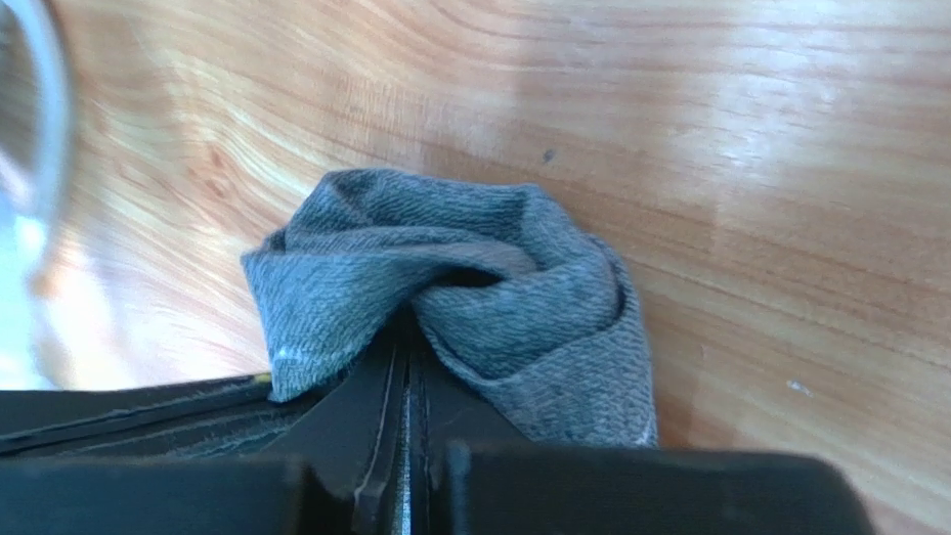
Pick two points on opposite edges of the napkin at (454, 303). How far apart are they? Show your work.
Actual size ≈ 7.5 cm
Edges: (247, 279), (643, 325)
Size in the image = √((643 - 247)² + (325 - 279)²) = 399 px
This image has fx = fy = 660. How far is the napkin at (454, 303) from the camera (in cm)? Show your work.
Depth = focal length · actual size / size in the image = 660 · 7.5 / 399 = 12.4 cm
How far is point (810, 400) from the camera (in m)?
0.10
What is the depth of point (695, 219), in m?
0.11
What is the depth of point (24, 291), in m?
0.34
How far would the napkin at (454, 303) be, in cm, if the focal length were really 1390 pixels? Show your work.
Depth = focal length · actual size / size in the image = 1390 · 7.5 / 399 = 26.1 cm
